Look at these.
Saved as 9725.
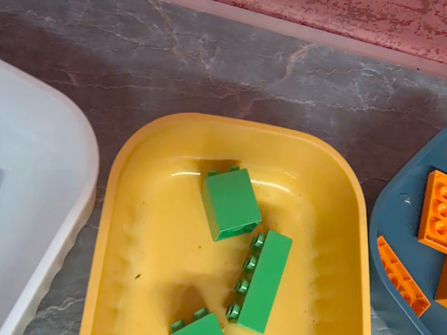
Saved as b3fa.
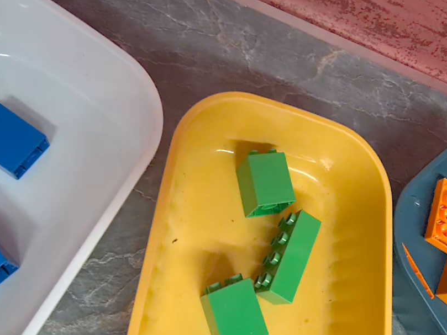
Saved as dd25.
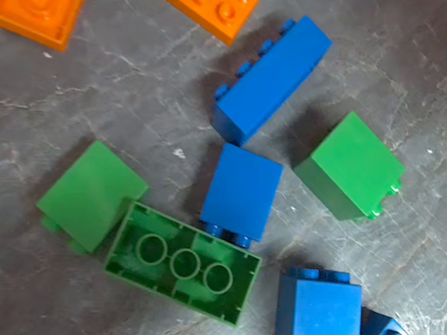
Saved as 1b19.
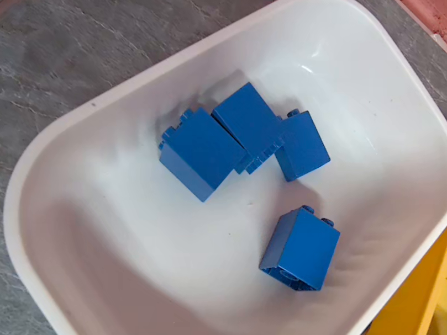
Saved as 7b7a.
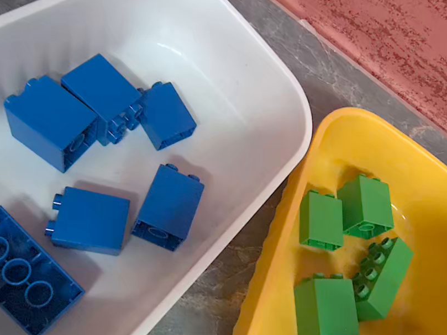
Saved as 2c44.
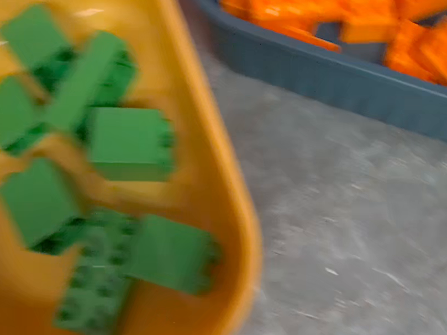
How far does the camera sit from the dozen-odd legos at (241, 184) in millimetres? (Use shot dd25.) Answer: 183 millimetres
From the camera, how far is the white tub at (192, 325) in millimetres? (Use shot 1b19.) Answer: 223 millimetres
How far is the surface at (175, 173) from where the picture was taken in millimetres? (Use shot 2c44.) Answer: 244 millimetres
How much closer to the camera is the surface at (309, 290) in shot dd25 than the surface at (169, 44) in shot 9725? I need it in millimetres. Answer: 178 millimetres
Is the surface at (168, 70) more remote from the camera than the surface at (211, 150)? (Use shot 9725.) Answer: yes
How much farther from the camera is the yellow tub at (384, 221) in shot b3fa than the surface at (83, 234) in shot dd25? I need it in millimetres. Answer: 87 millimetres
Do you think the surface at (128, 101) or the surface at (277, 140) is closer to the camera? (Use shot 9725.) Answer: the surface at (277, 140)
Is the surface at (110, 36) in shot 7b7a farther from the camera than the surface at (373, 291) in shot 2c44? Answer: yes
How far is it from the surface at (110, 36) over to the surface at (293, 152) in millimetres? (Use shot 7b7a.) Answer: 155 millimetres
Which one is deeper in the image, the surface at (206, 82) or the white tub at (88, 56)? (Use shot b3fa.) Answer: the surface at (206, 82)
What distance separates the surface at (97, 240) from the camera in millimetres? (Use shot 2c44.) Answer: 211 millimetres
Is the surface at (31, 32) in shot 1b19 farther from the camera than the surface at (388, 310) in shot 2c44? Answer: yes
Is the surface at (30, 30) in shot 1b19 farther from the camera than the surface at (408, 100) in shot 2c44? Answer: yes
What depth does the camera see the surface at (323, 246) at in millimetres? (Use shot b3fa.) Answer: 307 millimetres
